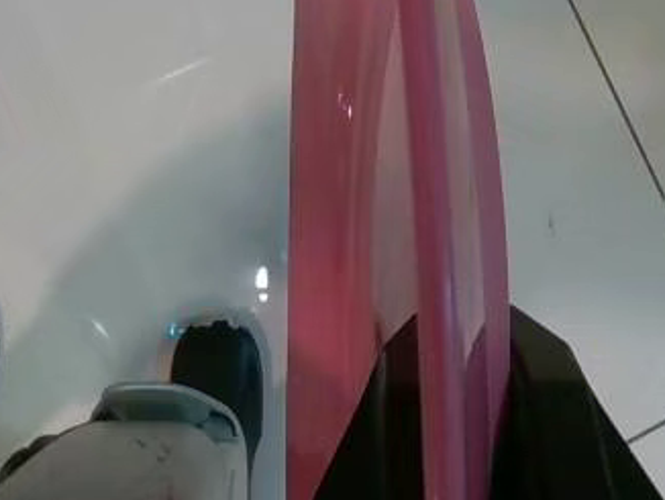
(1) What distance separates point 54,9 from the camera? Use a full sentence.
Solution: The camera is separated from point 54,9 by 65.6 centimeters.
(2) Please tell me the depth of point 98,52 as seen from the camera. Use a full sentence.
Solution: The camera is separated from point 98,52 by 65.9 centimeters.
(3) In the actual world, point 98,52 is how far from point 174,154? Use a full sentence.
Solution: From point 98,52 to point 174,154 it is 10.0 centimeters.
